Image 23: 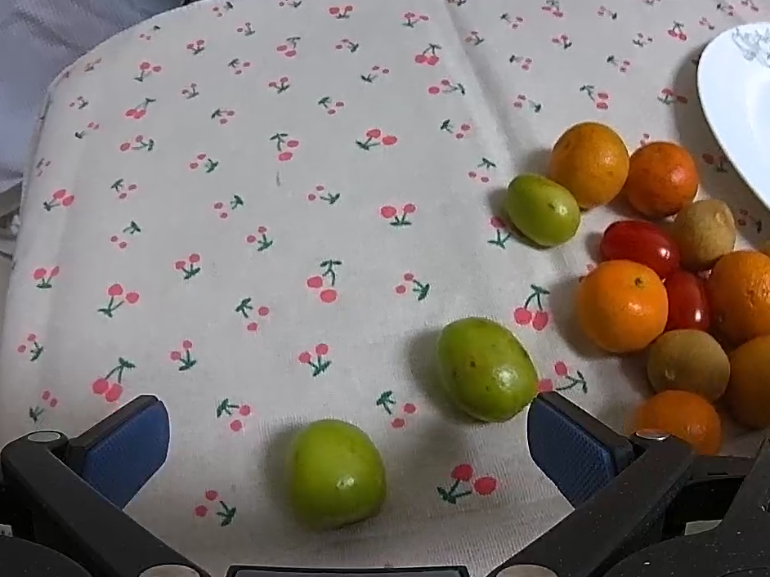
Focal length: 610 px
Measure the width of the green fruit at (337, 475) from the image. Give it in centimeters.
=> 2.7 cm
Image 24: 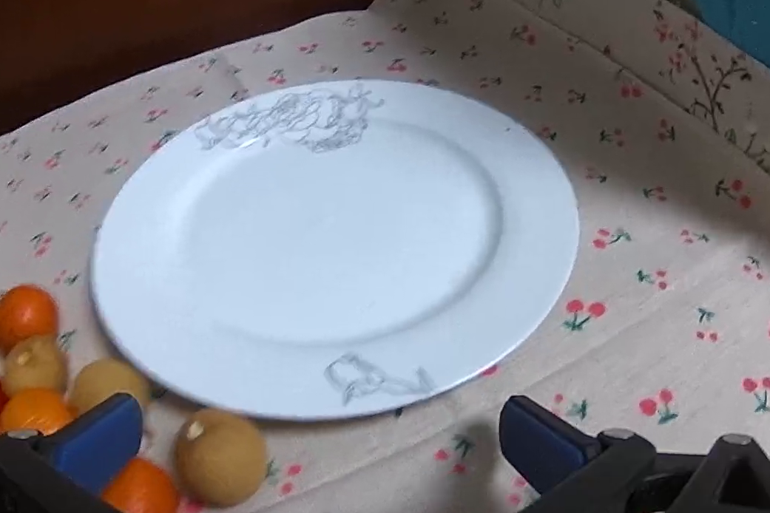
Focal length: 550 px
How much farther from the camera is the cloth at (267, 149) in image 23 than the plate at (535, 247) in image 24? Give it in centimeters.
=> 8.0 cm
